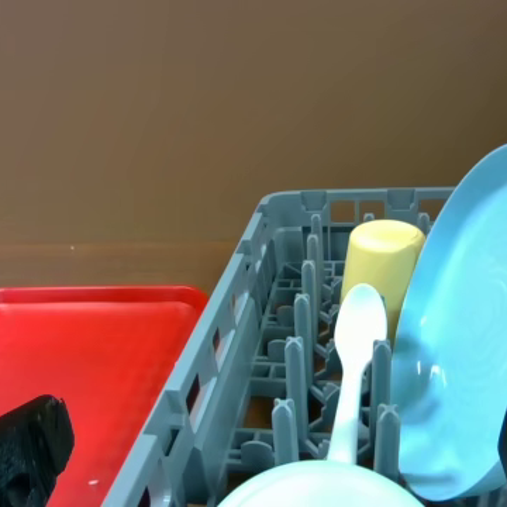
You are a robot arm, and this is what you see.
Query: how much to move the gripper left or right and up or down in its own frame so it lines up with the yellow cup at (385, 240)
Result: It's 7.2 centimeters right and 5.6 centimeters down.
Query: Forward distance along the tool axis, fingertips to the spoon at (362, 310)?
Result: About 17.6 centimeters along the axis.
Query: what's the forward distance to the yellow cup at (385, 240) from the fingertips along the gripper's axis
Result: The yellow cup at (385, 240) is 22.8 centimeters ahead.
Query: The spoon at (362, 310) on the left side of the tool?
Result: Nope
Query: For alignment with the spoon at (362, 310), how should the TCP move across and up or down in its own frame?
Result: It's 5.0 centimeters right and 8.2 centimeters down.
